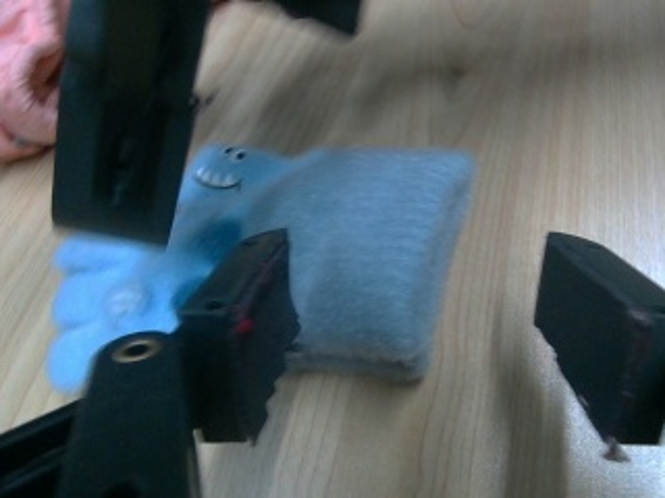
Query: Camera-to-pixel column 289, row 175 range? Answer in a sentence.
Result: Pixel column 289, row 175 appears at a camera distance of 14.4 centimetres.
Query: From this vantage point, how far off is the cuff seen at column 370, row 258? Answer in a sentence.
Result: Measured from the camera, the cuff seen at column 370, row 258 is 12.1 centimetres away.
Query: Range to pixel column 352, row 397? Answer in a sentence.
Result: From where the picture was taken, pixel column 352, row 397 is about 12.1 centimetres away.
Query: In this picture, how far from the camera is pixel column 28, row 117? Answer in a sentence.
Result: Along the camera's viewing axis, pixel column 28, row 117 is 18.4 centimetres out.
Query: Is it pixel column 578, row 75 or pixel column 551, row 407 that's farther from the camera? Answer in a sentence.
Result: Of pixel column 578, row 75 and pixel column 551, row 407, the camera is farther from pixel column 578, row 75.
